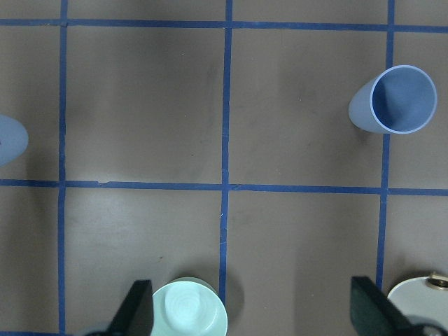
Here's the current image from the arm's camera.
Query: Depth of the cup at (397, 103) from the viewer?
Result: 44.7cm
Query: does the gripper need to shift right to line up with the cup at (397, 103)
(Y/N)
Result: Y
Query: In the image, to point at the cup at (397, 103), up or down for the end effector?
Result: Up
